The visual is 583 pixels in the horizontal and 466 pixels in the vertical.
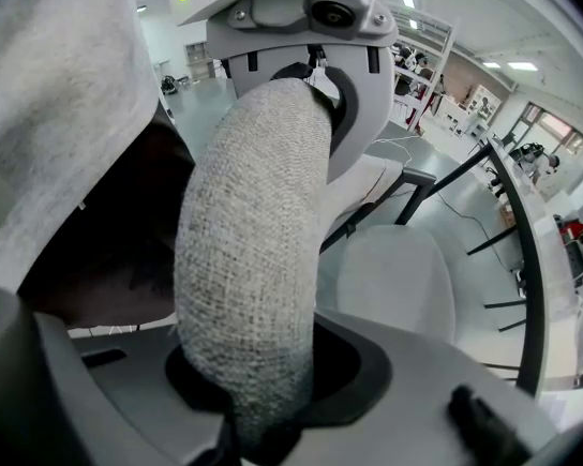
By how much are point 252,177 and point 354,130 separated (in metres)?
0.08

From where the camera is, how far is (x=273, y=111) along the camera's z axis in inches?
3.10

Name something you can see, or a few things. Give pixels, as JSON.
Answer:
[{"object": "pale grey seat", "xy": [395, 275]}]

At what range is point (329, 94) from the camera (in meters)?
2.31

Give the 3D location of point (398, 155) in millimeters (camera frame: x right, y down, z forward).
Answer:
(1183, -836, 1514)

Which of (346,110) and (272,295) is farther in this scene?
(346,110)

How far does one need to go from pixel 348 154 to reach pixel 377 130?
0.03m

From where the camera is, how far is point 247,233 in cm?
6.2

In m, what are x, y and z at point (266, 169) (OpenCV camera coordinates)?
(-0.011, -0.029, 0.070)

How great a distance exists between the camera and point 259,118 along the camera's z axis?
0.07 m

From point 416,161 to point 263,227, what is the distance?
2.19m

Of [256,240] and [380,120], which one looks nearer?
[256,240]

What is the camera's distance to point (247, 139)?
70mm

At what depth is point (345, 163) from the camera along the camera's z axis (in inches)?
4.48

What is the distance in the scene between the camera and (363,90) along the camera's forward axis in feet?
0.23

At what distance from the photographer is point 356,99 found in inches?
3.01

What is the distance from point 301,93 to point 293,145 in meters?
0.03
